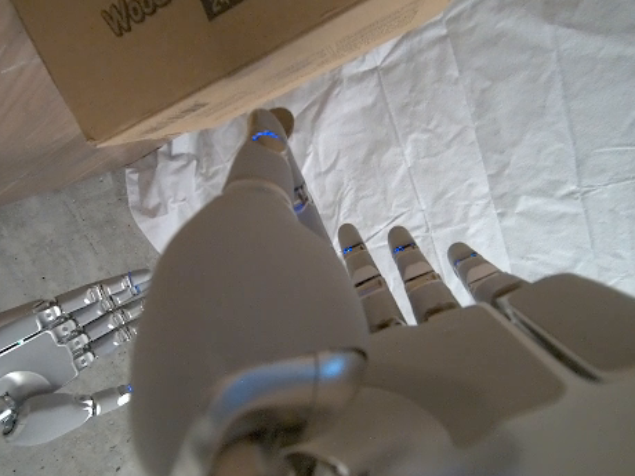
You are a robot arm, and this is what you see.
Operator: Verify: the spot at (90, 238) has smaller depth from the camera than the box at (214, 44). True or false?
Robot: false
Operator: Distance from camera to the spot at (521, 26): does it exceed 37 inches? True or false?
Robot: false
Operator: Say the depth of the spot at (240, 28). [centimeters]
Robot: I'd estimate 13.4 centimeters.
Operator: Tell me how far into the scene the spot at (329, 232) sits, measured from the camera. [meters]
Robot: Close to 0.701 meters.
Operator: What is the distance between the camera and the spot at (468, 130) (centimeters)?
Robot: Close to 52.1 centimeters.
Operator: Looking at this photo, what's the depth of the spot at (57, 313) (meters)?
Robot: 0.310 meters.
